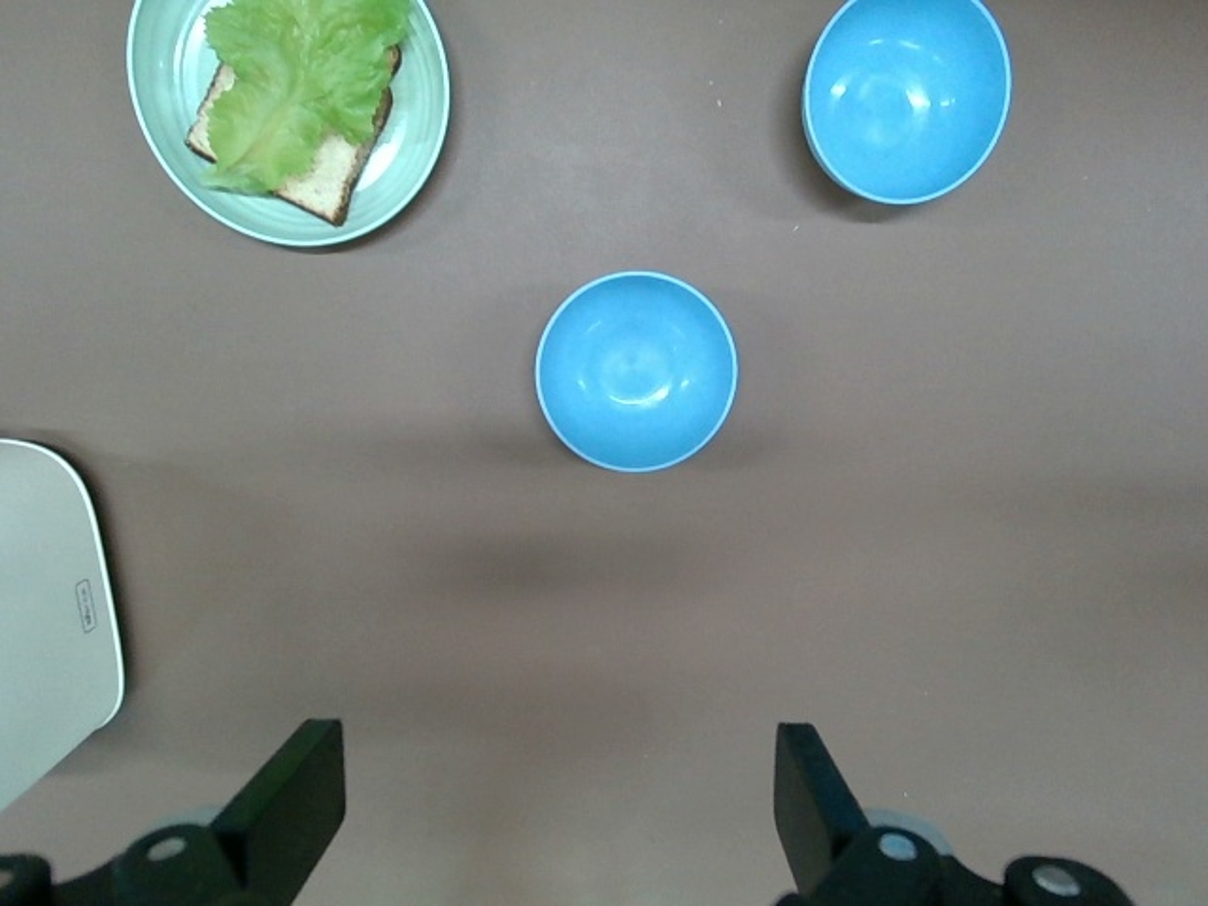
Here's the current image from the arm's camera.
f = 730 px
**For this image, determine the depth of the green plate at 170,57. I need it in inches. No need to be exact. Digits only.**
18

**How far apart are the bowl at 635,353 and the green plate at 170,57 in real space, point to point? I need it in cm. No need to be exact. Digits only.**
36

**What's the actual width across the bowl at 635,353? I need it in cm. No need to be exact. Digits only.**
13

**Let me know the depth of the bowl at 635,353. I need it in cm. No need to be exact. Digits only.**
52

